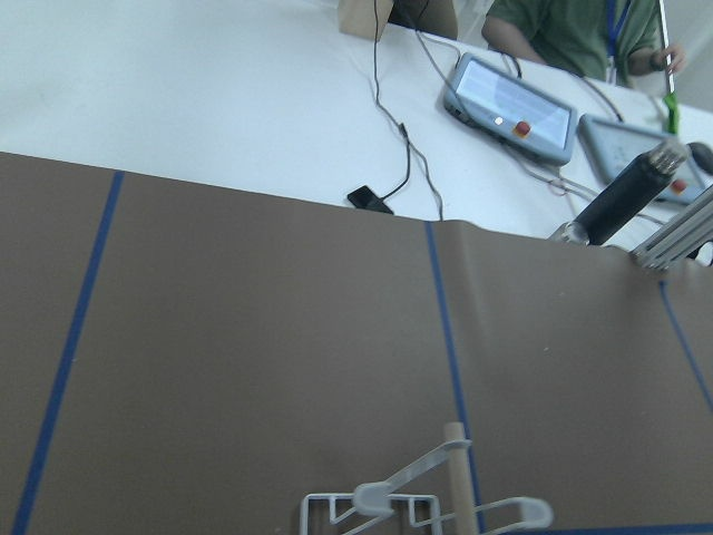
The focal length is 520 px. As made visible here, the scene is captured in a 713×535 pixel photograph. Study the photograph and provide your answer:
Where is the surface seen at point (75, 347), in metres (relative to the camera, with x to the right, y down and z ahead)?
(-0.262, 0.072, 0.482)

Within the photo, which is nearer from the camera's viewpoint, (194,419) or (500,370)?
(194,419)

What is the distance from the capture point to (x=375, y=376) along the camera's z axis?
0.56m

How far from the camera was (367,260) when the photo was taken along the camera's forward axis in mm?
652

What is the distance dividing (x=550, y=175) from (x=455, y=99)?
0.25 meters

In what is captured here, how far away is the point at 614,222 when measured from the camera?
3.053 ft

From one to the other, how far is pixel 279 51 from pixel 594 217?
26.45 inches

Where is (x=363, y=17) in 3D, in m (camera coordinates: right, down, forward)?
(0.015, -0.535, 1.095)

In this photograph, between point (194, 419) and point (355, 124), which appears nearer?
point (194, 419)

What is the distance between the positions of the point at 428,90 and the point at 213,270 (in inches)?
28.08

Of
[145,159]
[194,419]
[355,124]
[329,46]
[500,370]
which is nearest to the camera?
[194,419]

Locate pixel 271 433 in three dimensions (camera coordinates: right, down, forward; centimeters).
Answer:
(-8.2, 15.6, 49.5)

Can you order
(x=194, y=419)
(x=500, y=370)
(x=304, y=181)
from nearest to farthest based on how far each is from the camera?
(x=194, y=419) < (x=500, y=370) < (x=304, y=181)

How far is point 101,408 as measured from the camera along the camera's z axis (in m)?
0.46

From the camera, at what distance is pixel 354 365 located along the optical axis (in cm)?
56.4

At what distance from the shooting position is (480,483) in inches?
21.06

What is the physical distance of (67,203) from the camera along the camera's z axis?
1.845 ft

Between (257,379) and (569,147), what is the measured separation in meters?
0.88

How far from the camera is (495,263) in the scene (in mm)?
720

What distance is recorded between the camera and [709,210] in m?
0.72

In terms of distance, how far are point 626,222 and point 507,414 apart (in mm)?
526

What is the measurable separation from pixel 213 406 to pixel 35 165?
13.47 inches

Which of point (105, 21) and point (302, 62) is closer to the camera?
point (105, 21)
